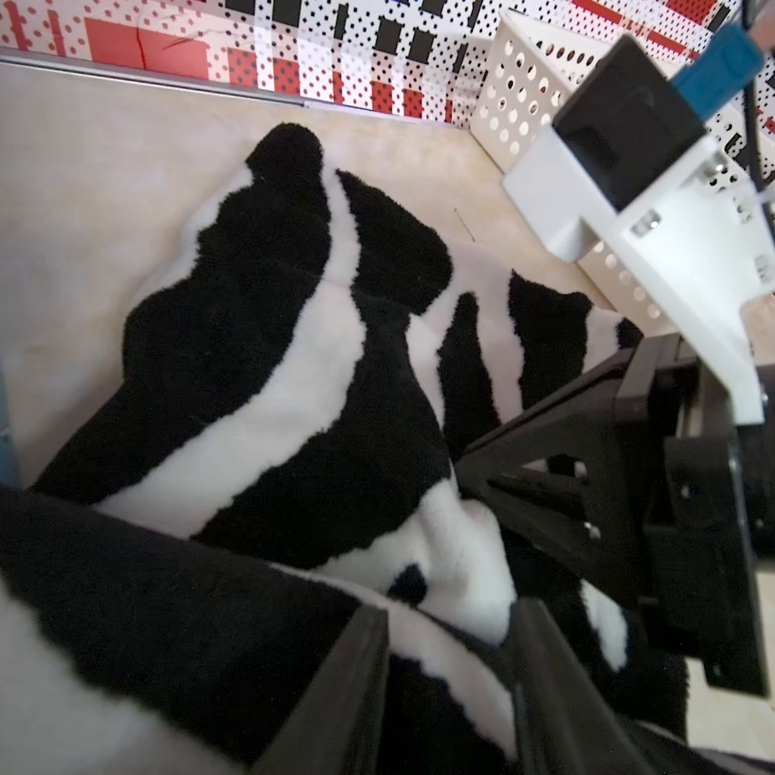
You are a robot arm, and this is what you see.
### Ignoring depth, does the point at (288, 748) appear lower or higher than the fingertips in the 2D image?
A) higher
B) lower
B

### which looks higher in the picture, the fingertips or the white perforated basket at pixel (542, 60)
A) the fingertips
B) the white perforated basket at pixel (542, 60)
B

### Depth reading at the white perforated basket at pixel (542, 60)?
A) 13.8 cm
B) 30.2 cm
B

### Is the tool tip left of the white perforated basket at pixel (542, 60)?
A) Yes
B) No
A

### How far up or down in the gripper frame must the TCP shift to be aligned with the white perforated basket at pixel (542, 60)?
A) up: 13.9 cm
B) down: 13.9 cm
A

